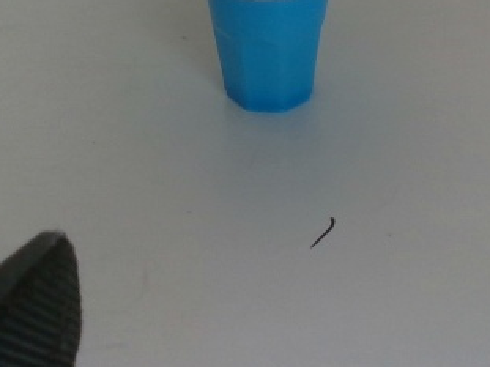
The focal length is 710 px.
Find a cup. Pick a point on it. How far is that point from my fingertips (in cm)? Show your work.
Where the fingertips would meet: pixel (298, 278), depth ≈ 11.9 cm
Cup: pixel (267, 27), depth ≈ 33.9 cm
Ahead = object depth − fingertip depth = 33.9 − 11.9 = 22.0 cm
Right of the fingertips ≈ -0.3 cm
Down from the fingertips ≈ -6.1 cm
Total distance = √(ahead² + right² + down²) = √(22.0² + (-0.3)² + (-6.1)²) = 22.8 cm
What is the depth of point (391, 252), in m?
0.30
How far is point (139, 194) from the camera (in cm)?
33.1
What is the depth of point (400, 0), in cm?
47.9
